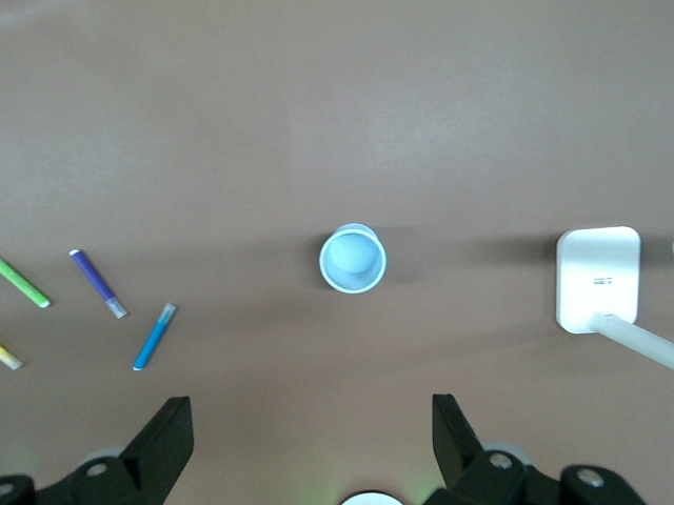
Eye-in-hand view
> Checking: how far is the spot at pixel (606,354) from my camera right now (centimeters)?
About 65.9 cm
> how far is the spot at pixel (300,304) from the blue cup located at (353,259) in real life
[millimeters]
About 116 mm
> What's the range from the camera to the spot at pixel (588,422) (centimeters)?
About 68.2 cm
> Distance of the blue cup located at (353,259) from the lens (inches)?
About 25.1 in
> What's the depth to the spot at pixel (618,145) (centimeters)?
About 60.0 cm
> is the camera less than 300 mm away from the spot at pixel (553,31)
No
